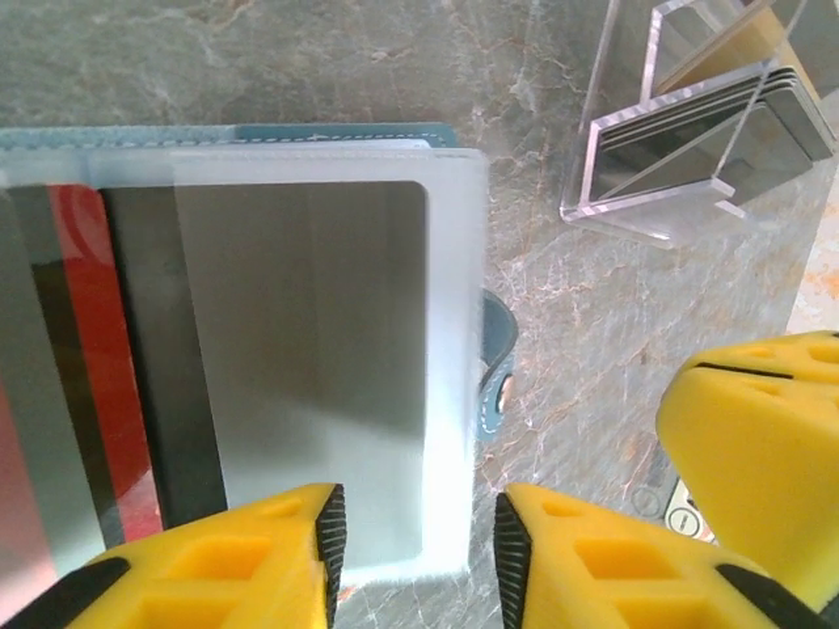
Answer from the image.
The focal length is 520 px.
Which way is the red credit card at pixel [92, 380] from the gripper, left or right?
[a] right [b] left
b
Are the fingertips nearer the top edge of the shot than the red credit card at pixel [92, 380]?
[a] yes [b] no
b
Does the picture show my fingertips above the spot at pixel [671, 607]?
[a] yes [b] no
a
